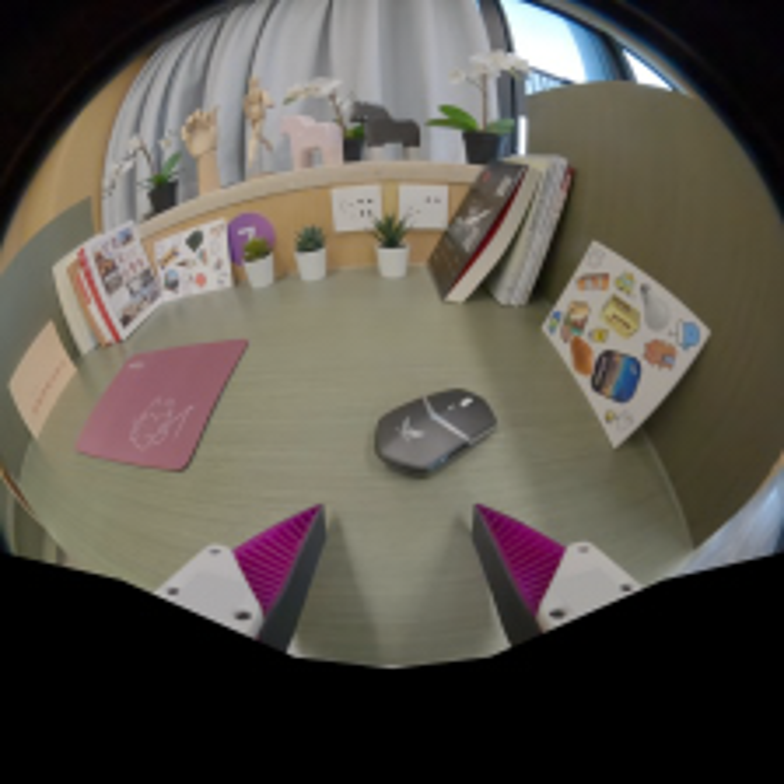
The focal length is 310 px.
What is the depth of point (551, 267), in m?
0.415
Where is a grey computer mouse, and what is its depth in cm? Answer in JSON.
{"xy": [421, 435], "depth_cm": 21.9}
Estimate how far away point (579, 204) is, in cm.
29.8
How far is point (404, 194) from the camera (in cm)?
46.6
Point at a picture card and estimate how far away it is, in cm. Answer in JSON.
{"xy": [617, 334], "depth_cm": 24.9}
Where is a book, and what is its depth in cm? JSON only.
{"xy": [495, 208], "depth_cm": 35.2}
